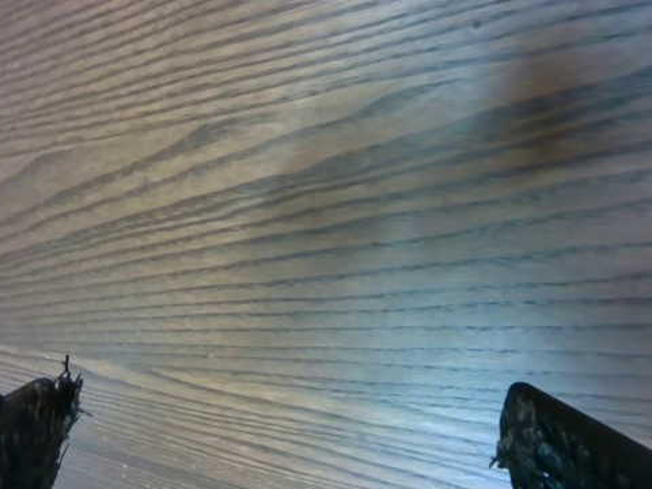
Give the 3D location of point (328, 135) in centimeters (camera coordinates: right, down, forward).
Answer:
(0.0, -3.7, 14.9)

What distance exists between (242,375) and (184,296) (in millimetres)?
47

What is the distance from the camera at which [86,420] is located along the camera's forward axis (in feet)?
0.903

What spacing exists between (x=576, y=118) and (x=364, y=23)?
65mm

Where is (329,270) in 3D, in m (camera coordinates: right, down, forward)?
(0.001, 0.010, 0.169)

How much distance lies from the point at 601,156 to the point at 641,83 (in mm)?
19

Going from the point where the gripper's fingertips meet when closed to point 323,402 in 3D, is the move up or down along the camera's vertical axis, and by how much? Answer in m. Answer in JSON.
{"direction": "down", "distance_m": 0.035}

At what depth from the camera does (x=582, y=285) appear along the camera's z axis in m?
0.140

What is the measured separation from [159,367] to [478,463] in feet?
0.516

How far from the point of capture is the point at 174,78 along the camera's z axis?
161 mm

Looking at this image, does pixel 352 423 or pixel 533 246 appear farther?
pixel 352 423

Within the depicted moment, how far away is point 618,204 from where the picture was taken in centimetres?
12.8

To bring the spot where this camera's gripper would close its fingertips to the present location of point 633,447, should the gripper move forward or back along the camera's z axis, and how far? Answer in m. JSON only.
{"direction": "back", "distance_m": 0.024}

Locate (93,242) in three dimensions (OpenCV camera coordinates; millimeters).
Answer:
(-117, -1, 211)

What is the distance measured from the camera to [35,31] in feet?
0.577

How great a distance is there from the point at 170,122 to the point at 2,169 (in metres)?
0.118

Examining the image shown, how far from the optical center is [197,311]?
20.2 cm

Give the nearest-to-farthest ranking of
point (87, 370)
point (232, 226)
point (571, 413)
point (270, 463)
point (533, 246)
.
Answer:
point (571, 413), point (533, 246), point (232, 226), point (270, 463), point (87, 370)

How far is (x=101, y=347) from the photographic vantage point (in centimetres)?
24.0

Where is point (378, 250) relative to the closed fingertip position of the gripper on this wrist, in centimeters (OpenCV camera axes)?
(2.6, -3.2, 6.4)

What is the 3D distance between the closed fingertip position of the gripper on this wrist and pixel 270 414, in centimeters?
12.5

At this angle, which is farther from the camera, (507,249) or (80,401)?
(80,401)

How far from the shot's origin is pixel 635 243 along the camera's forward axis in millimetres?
131

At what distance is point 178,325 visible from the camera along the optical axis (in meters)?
0.210

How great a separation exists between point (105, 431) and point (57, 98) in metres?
0.205

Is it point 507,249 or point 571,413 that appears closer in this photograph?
point 571,413

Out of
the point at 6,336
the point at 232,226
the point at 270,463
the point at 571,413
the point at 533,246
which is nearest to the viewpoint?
the point at 571,413
